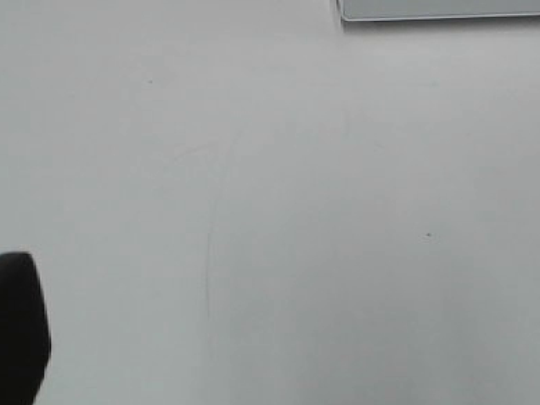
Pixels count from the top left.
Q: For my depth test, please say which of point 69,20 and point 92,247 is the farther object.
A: Point 69,20
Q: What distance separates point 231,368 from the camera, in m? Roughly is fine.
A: 0.38 metres
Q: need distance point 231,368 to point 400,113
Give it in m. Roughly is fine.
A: 0.21 metres
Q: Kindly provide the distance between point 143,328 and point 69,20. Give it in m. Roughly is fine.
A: 0.28 metres
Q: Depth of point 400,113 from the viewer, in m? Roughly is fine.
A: 0.48 metres
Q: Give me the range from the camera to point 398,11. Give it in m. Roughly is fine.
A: 0.51 metres
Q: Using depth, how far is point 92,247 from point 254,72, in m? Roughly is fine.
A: 0.18 metres
